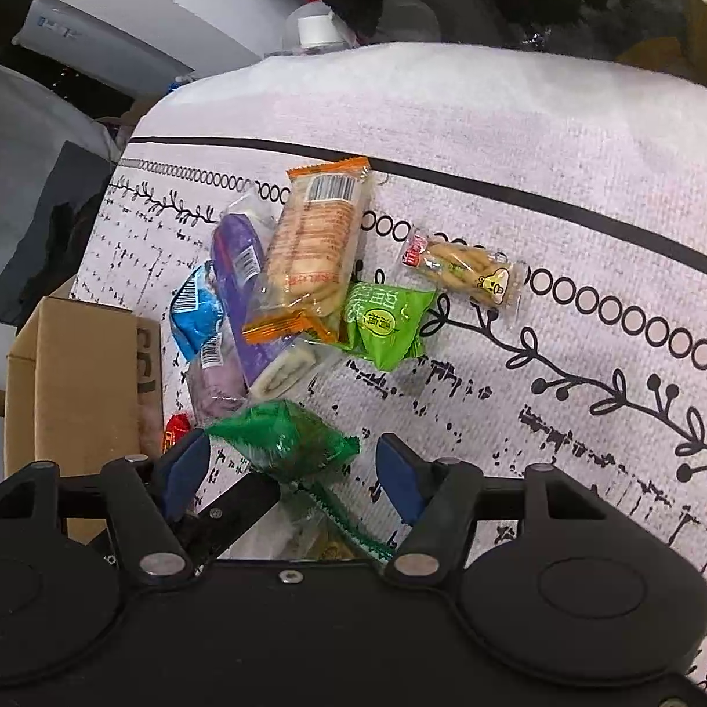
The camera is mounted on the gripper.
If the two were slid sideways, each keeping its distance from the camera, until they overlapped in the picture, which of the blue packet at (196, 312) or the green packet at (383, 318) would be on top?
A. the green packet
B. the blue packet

A

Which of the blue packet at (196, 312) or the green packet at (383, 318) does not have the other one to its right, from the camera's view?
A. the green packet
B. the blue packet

A

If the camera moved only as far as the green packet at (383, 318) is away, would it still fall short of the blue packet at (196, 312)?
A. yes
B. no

A

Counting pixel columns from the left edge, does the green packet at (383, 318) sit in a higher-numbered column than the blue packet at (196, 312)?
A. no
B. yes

B

